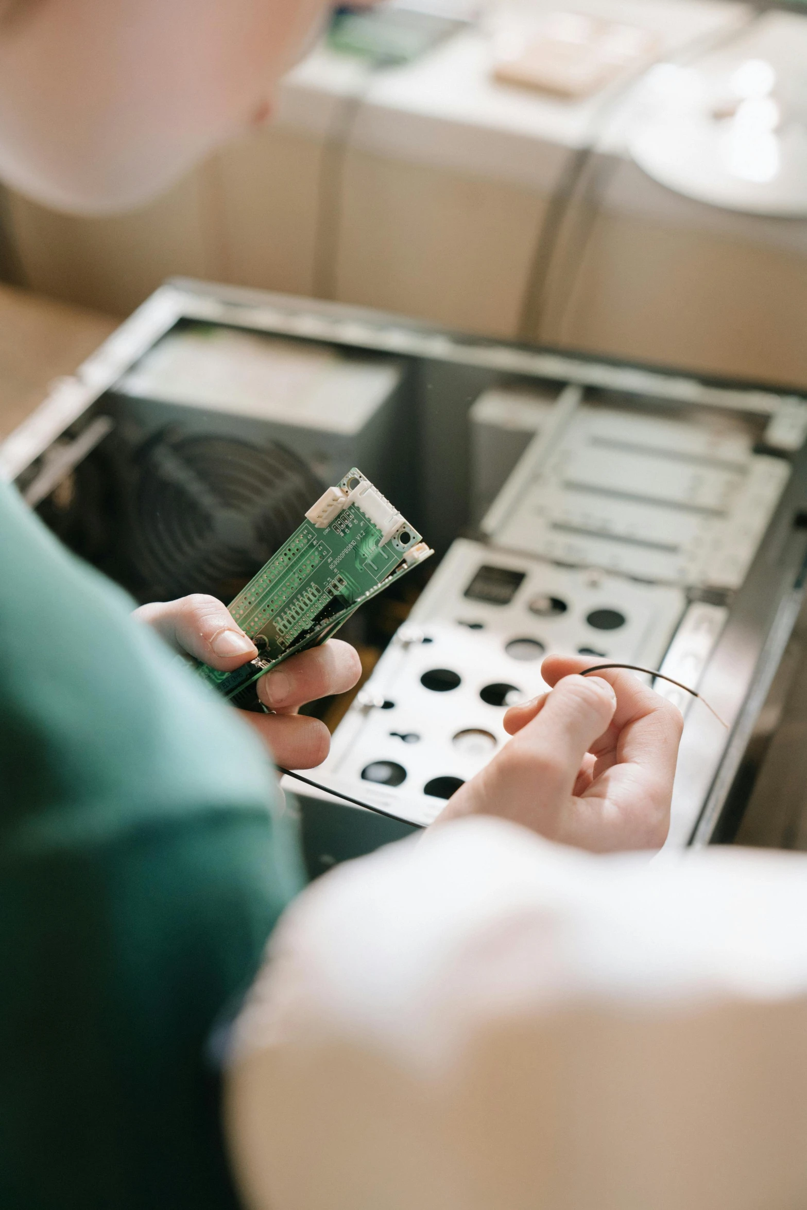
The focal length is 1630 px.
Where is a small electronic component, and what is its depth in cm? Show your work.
Position in the image: (320, 578)
Edges: (216, 687), (390, 504)
Apparent size = sqrt((390 - 216)^2 + (687 - 504)^2) = 253 px
Real size ≈ 11.0 cm
Depth = focal length * real size / apparent size = 1630 * 11.0 / 253 = 70.9 cm
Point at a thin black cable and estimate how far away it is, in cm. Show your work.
Position in the image: (586, 671)
Edges: (277, 770), (694, 690)
Apparent size = sqrt((694 - 277)^2 + (770 - 690)^2) = 425 px
Real size ≈ 20.5 cm
Depth = focal length * real size / apparent size = 1630 * 20.5 / 425 = 78.6 cm
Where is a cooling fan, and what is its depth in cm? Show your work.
Position in the image: (210, 512)
Edges: (131, 558), (300, 461)
Apparent size = sqrt((300 - 131)^2 + (558 - 461)^2) = 195 px
Real size ≈ 11.9 cm
Depth = focal length * real size / apparent size = 1630 * 11.9 / 195 = 99.5 cm
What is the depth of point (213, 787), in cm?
45.6
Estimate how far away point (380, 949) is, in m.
0.456
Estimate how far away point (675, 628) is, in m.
0.878
